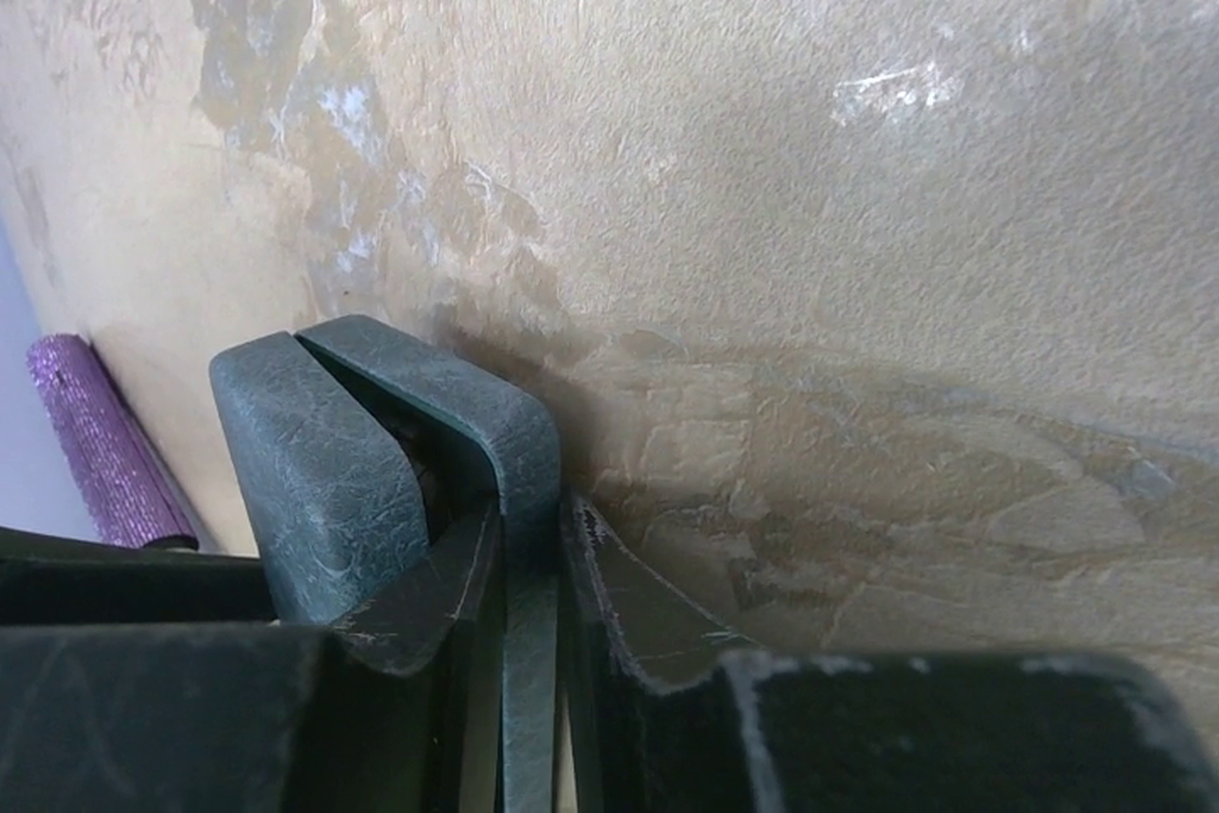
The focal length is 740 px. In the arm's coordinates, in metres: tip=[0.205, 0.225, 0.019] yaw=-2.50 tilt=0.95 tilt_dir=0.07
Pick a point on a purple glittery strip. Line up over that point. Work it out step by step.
Purple glittery strip: at (132, 507)
Where the gripper would land: (570, 529)
Gap right in the picture: about -0.294 m
Gap up in the picture: about -0.100 m, after correcting for the viewing angle (in raw pixels, the point is above the landing spot)
Picture right, in the arm's axes = (cos(yaw), sin(yaw)) = (cos(-2.50), sin(-2.50)) = (-0.801, -0.598)
Picture up, in the arm's axes = (-sin(yaw), cos(yaw)) = (0.598, -0.801)
Move = gap right * picture right + gap up * picture up = -0.294 * (-0.801, -0.598) + (-0.100) * (0.598, -0.801) = (0.176, 0.256) m
Target = tip + move = (0.205, 0.225) + (0.176, 0.256) = (0.381, 0.481) m
Distance to move = sqrt(0.176^2 + 0.256^2) = 0.311 m
Lined up to begin with (within 0.02 m)? 0.311 >= 0.02, so no
